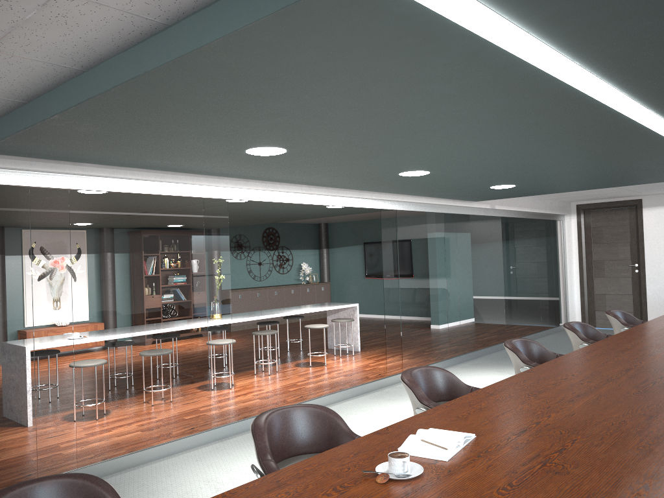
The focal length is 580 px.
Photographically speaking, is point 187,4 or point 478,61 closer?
point 187,4

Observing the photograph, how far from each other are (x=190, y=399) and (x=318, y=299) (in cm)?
897

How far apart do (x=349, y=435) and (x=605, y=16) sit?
1716 mm

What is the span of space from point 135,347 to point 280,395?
218cm

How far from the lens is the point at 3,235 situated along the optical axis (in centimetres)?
339

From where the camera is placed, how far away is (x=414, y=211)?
21.6ft

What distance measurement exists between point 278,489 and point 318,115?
1.66m

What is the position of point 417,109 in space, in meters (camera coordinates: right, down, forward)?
(0.39, -0.64, 2.63)

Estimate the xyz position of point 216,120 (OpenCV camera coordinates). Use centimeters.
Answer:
(-54, -60, 269)

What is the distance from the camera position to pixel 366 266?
13018 mm

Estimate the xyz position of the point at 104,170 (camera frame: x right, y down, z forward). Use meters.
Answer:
(-1.49, -0.52, 3.77)

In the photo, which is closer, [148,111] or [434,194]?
[148,111]

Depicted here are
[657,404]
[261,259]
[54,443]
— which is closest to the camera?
[657,404]

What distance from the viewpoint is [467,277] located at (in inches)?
293

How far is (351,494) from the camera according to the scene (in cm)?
161

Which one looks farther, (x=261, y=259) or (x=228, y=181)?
(x=261, y=259)

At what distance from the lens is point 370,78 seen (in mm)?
2142

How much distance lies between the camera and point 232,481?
11.8ft

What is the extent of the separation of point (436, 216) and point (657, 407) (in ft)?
15.4

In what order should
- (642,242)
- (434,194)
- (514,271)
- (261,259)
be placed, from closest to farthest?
1. (434,194)
2. (514,271)
3. (642,242)
4. (261,259)

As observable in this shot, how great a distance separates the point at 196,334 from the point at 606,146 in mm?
3172

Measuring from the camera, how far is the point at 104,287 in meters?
3.83

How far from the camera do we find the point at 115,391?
3.86 m
